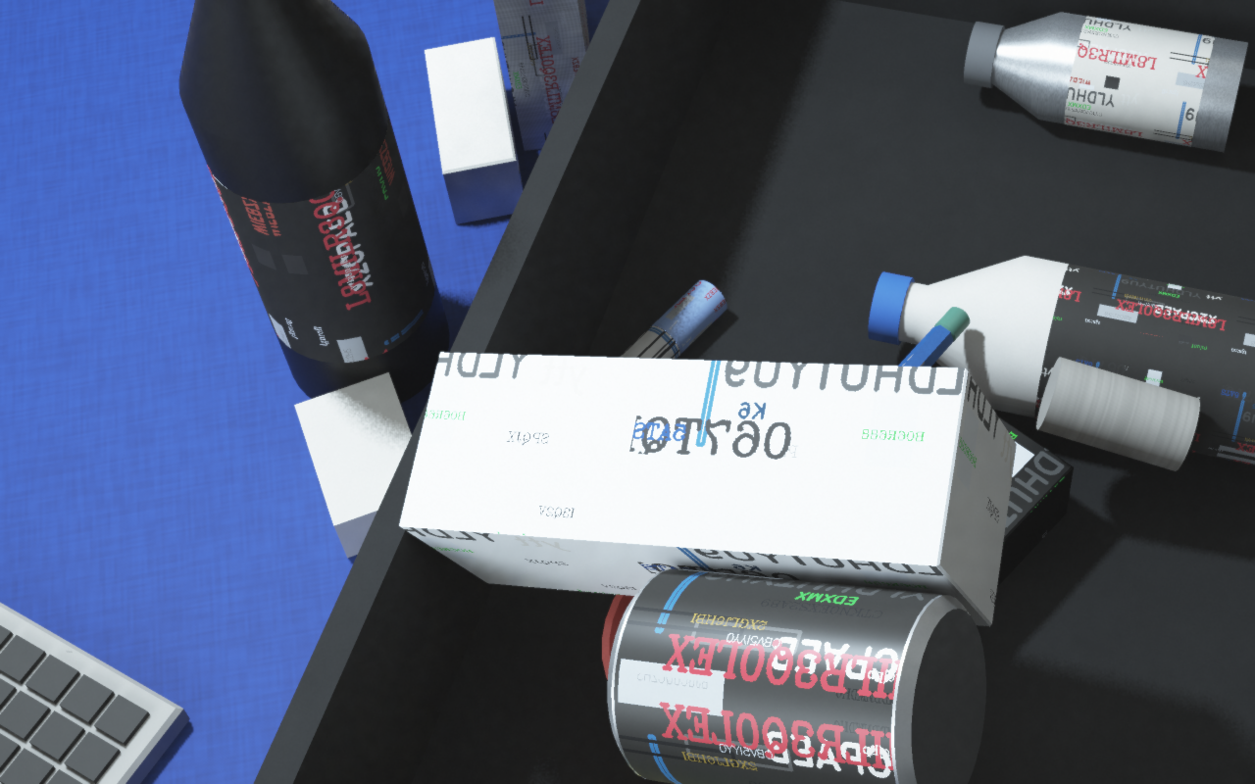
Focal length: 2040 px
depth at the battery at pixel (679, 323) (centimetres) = 91.5
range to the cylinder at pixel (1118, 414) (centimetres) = 80.4
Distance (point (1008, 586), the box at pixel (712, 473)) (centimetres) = 20.1
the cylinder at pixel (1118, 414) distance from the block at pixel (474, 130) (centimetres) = 33.9
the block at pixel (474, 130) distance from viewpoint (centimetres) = 96.7
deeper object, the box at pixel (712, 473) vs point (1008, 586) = point (1008, 586)
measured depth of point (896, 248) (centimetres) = 95.0
